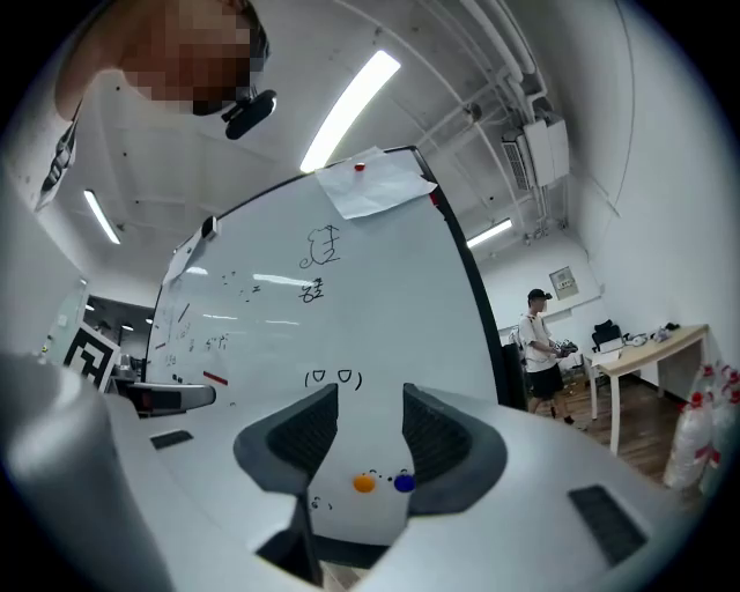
the spot at (x=511, y=286) range from camera (cm) = 303
foreground pick, the spot at (x=312, y=152) vs the spot at (x=375, y=421) = spot at (x=375, y=421)
the spot at (x=473, y=350) depth estimate (cm) = 22
nearest pick (the spot at (x=340, y=174), the spot at (x=379, y=261)) = spot at (x=379, y=261)
